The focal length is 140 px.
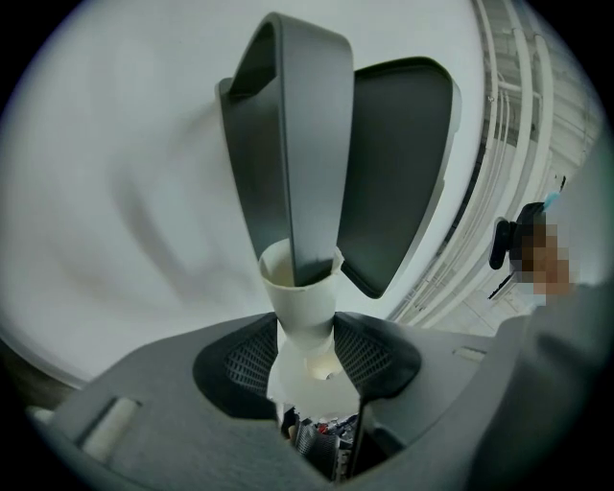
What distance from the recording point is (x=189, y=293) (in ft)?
0.497

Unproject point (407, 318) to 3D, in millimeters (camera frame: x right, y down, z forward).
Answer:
(1584, 1174, 1884)

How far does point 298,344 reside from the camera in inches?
3.90

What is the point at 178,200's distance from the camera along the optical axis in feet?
0.324

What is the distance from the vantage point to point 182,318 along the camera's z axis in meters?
0.163

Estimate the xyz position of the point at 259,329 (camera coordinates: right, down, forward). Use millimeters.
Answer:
(-27, 48, 74)

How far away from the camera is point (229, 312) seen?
208 millimetres

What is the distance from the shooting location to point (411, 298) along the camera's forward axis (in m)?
1.706

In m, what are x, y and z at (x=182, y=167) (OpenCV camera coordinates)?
(-0.100, -0.063, 0.087)

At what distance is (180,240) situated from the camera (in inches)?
4.58

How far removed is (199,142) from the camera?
8.4 centimetres

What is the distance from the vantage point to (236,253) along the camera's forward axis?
0.162 m
